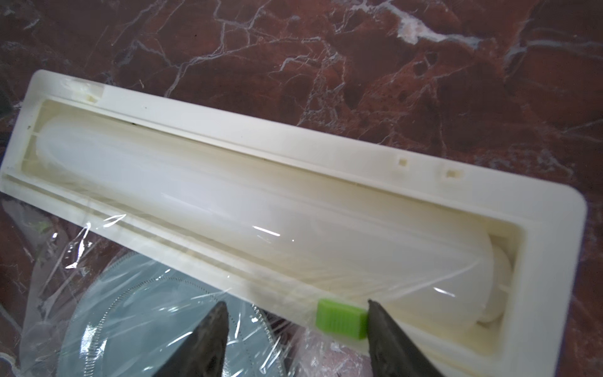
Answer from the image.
Query: If I'm looking through this camera, how far away is the grey-blue plate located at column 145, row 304? (Unit: mm) A rough figure will do. Tell me briefly.
Result: Approximately 203 mm.
Query: Tell me the sideways offset of the grey-blue plate relative to the end effector. (Unit: mm) A rough figure will do. Tell me briefly.
Result: 144 mm left, more or less.
